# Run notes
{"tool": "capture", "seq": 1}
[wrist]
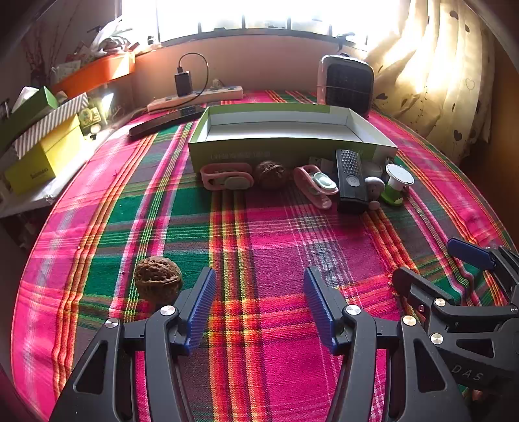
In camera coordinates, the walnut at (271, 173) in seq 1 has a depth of 16.7 centimetres.
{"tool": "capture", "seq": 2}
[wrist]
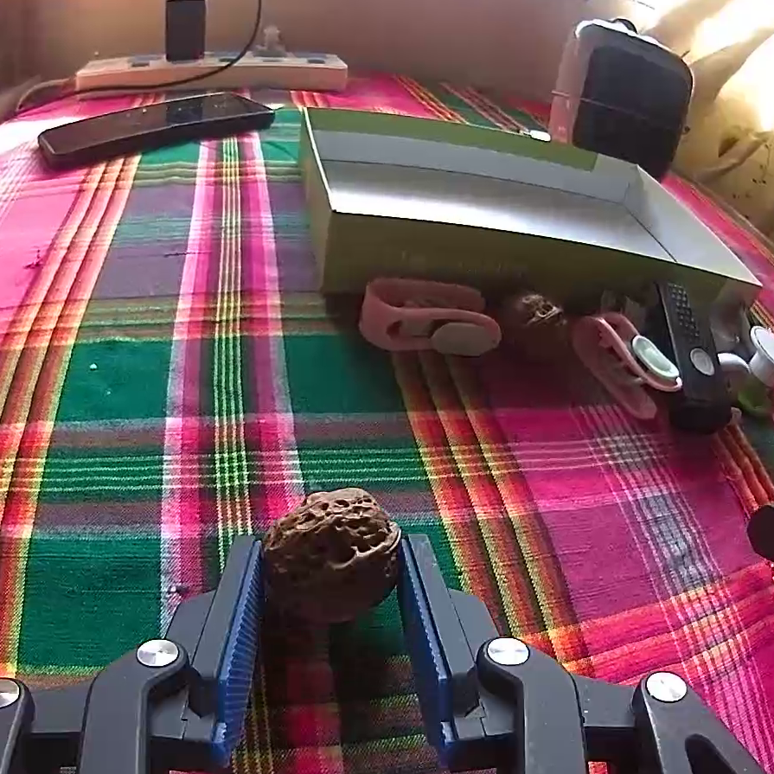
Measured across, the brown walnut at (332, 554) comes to 2.7 centimetres.
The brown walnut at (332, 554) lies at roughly 10.5 centimetres from the camera.
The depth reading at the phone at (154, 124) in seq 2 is 30.1 centimetres.
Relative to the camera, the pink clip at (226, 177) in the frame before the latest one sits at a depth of 17.4 centimetres.
